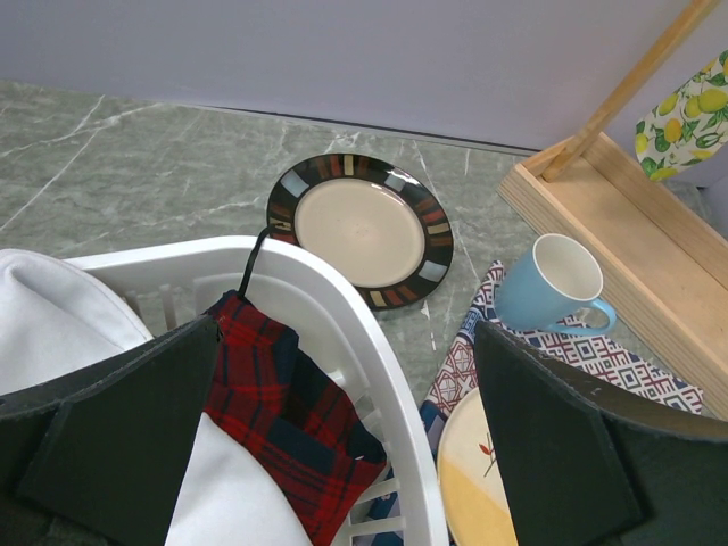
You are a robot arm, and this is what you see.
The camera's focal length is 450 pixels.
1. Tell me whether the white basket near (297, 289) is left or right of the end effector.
left
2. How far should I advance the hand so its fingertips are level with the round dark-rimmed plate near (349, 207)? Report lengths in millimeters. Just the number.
334
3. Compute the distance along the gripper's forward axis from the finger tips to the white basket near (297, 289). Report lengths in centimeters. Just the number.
11.7
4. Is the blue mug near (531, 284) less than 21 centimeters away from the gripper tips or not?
No
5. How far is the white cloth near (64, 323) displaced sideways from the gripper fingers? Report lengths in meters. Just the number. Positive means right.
-0.147
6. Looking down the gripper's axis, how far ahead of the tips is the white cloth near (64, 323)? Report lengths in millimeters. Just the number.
41
